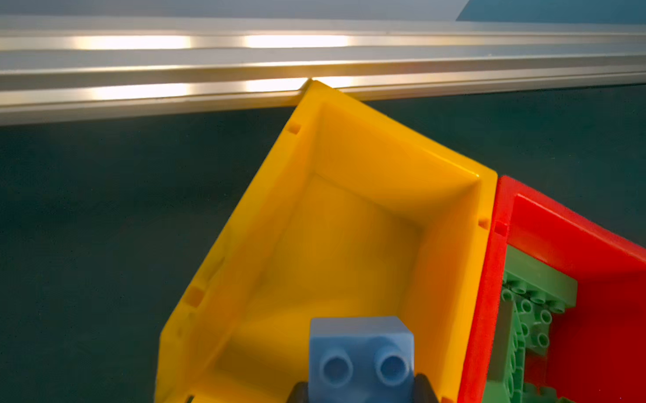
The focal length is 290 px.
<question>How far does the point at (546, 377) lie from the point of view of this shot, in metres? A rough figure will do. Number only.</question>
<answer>0.19</answer>
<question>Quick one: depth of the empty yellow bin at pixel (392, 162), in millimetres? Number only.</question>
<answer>186</answer>
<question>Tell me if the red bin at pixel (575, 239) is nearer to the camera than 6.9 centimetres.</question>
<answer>no</answer>
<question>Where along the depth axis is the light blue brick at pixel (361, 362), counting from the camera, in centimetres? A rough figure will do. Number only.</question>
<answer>7</answer>
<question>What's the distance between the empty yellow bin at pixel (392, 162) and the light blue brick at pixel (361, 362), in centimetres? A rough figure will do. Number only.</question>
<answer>13</answer>
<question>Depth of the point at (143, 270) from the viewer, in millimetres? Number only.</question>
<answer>199</answer>
